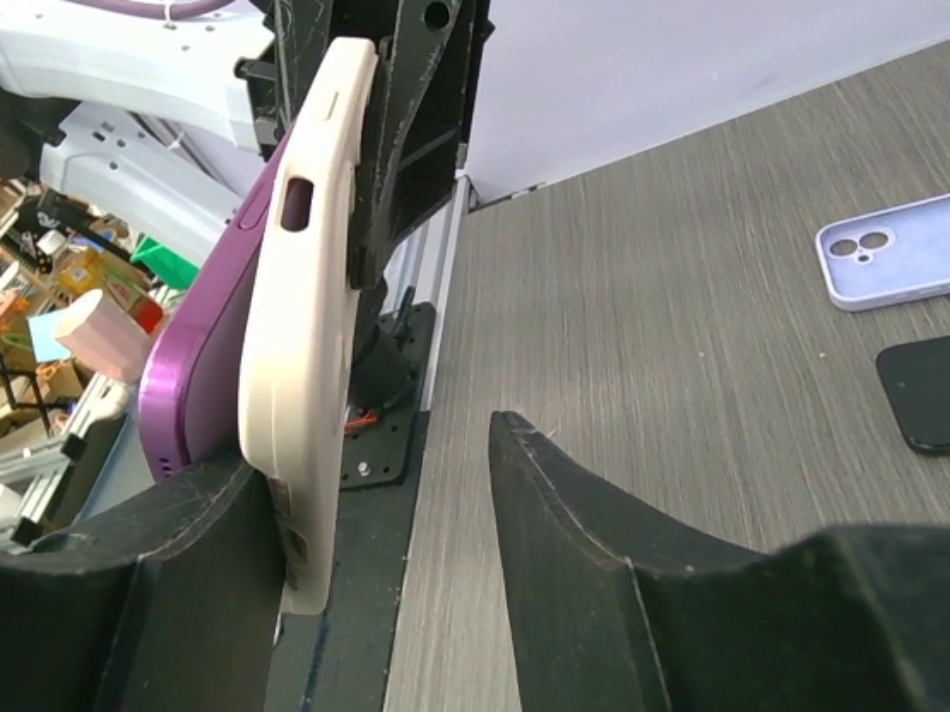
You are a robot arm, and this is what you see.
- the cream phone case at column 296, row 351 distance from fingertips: 52 millimeters
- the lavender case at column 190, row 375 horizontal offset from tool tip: 29 millimeters left
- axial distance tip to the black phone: 147 millimeters
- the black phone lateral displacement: 288 millimeters right
